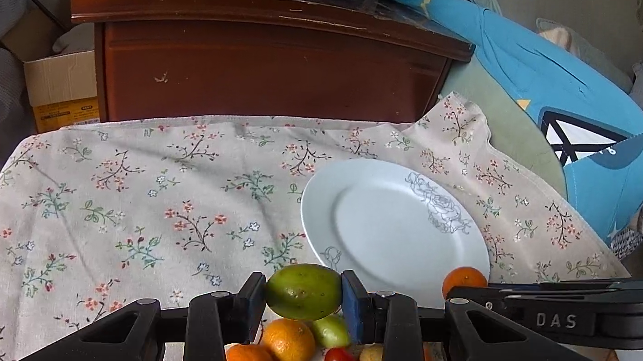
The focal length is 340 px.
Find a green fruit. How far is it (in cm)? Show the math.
Pixel: (303, 291)
Endpoints: (301, 319), (304, 263)
Size in the image = √((304 − 301)² + (319 − 263)²) = 56 px
True size ≈ 2.4 cm
Depth = focal length × true size ÷ size in the image = 340 × 2.4 ÷ 56 = 14.6 cm
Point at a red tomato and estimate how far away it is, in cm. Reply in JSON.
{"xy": [338, 360], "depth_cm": 20.3}
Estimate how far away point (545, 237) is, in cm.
32.5
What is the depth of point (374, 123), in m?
0.462
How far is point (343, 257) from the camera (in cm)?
28.0
